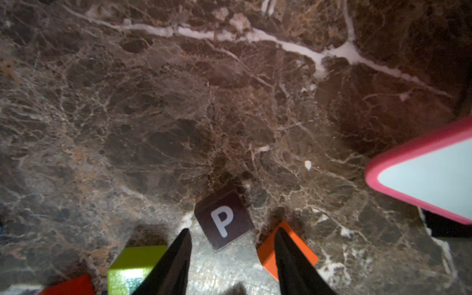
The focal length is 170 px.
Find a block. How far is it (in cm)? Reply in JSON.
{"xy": [222, 214], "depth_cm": 10.4}
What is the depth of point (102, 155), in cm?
10.9
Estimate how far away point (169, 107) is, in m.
0.113
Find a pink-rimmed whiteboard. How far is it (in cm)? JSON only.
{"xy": [421, 172], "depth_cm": 8.5}
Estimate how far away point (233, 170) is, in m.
0.120
